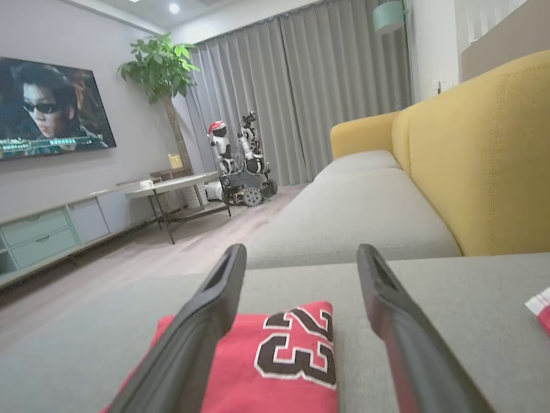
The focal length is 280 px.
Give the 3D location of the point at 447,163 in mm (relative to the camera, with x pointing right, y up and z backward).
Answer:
(451, 113, -711)

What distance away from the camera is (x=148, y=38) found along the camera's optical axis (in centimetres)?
365.4

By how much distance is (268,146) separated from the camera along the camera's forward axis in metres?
3.994

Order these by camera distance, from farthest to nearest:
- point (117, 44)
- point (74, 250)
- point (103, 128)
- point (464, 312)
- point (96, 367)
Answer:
point (117, 44) → point (103, 128) → point (74, 250) → point (96, 367) → point (464, 312)

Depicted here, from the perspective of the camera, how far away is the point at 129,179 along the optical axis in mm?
3072

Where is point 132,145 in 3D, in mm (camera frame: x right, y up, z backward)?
(-1513, 640, -3188)

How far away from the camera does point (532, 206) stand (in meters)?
0.469

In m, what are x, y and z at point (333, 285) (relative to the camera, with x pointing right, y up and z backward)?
(0.091, -0.122, -0.424)

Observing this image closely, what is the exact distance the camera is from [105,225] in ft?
7.823

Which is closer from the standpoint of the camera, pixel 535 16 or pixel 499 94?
pixel 499 94

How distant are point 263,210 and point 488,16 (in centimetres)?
211.4

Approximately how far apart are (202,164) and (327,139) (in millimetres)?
1879

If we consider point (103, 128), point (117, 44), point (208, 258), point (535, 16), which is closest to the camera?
point (535, 16)

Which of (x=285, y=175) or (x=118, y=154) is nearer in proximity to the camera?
(x=118, y=154)

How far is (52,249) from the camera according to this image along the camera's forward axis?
1.994 m

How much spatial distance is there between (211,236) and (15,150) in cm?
150.7

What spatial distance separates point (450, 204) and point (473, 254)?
17.7 centimetres

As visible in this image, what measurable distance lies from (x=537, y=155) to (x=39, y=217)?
2.511 meters

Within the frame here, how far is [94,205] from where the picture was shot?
231.7 cm

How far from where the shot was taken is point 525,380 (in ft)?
0.662

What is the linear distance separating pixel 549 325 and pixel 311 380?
23.2cm

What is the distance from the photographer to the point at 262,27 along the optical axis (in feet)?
11.982

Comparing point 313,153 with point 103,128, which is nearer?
point 103,128
